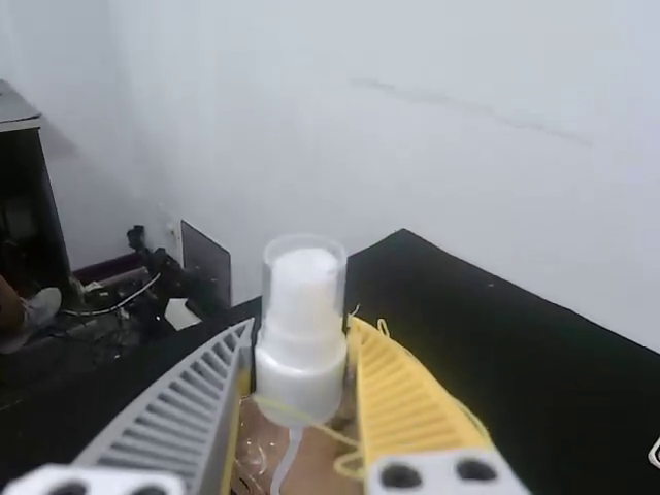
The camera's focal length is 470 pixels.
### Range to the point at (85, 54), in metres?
1.364 m.

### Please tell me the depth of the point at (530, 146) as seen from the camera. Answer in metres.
0.615 m.

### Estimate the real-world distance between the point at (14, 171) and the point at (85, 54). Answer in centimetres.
42.5 cm.

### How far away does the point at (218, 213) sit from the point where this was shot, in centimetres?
131.1 cm.

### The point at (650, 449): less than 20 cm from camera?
No.

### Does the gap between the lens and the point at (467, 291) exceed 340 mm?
Yes.

